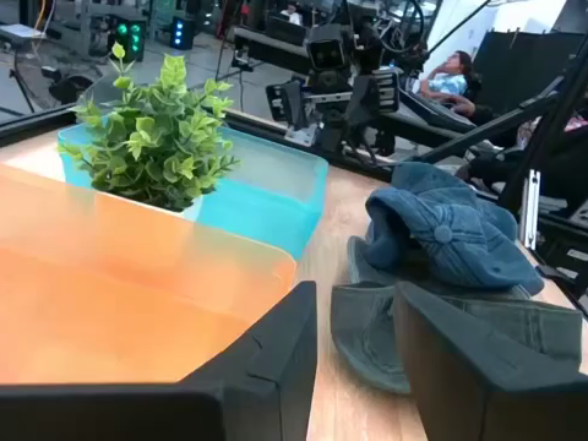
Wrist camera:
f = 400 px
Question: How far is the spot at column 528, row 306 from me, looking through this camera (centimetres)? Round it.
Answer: 32 centimetres

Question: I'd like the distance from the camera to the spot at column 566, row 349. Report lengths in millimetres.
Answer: 297 millimetres

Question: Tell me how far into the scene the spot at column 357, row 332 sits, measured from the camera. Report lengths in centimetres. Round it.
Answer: 28 centimetres

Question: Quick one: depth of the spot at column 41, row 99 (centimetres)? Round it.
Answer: 246 centimetres

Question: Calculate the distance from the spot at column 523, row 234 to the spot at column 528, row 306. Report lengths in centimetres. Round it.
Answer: 41 centimetres

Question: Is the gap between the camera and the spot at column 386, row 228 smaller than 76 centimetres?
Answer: Yep

